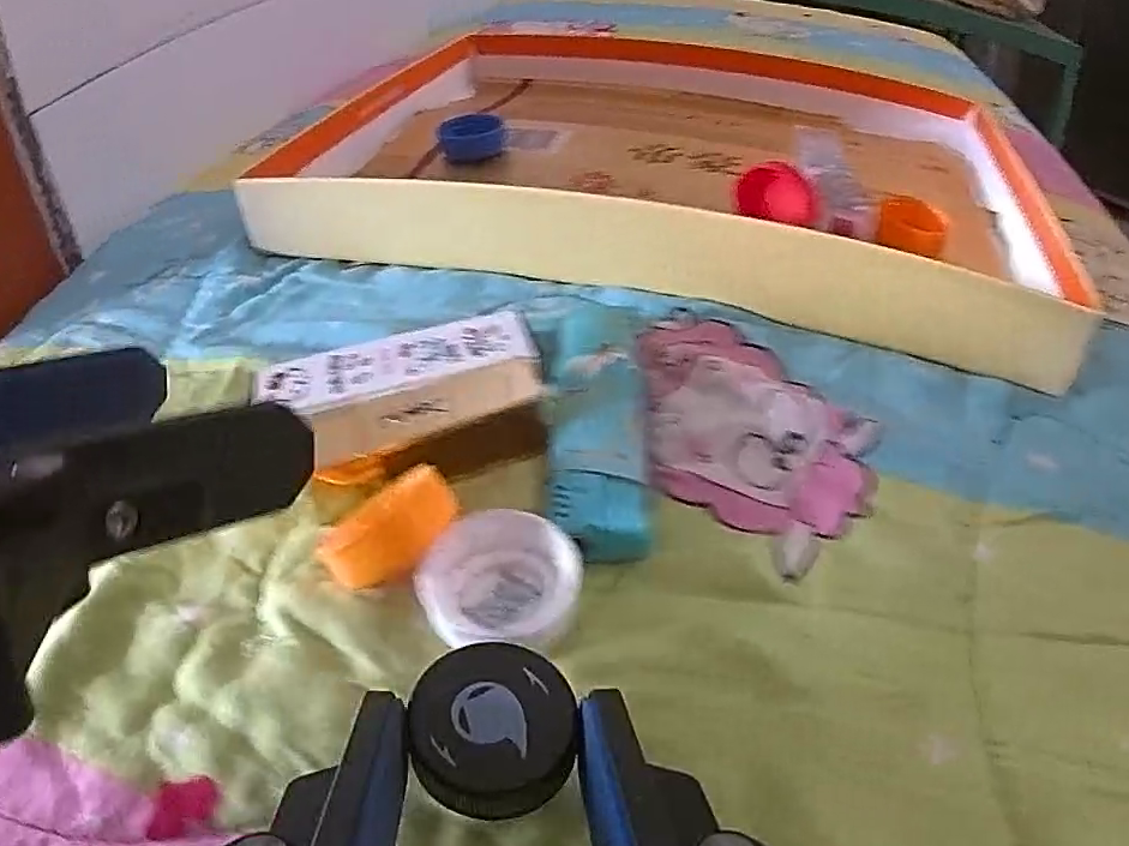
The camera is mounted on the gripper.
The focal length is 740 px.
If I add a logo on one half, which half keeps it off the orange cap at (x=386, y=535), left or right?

Right.

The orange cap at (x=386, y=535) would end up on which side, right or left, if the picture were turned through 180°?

Right.

